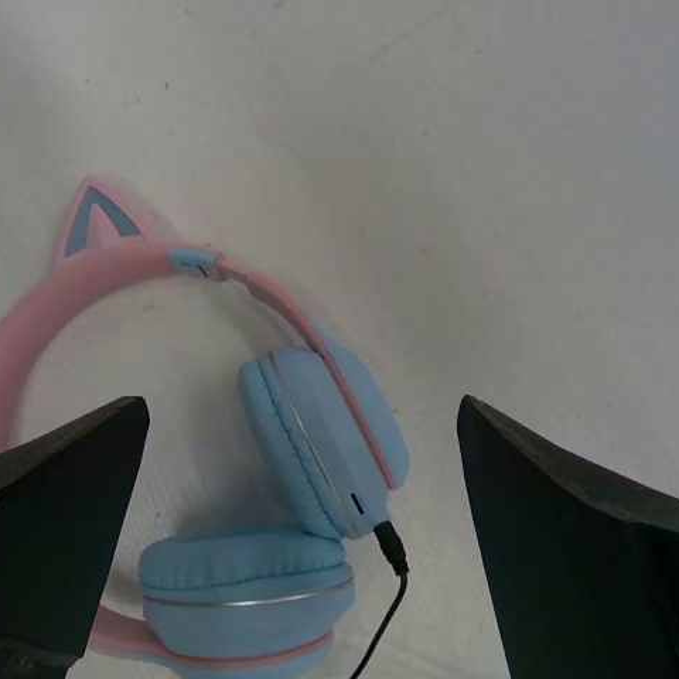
Q: Turn the picture a quarter turn clockwise: would the light-blue ear cup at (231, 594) be below or above the pink headband?
A: below
Q: If the image is revealed gradually from the bottom up, which of the light-blue ear cup or the cat ear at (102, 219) appears first?
A: the light-blue ear cup
Q: Would the cat ear have to move leftward in the picture to reach its centre?
A: no
Q: Which direction, left or right, should a viewer glance to move from the light-blue ear cup over to the cat ear in this picture?
A: left
Q: If the pink headband were moved across to the opposite side of the gripper, which way would it go in the image, right or left?
A: right
Q: A scanner reads this picture one horizontal line at a time, beginning with the bottom line. Which of the pink headband or the light-blue ear cup does it reach first?
A: the light-blue ear cup
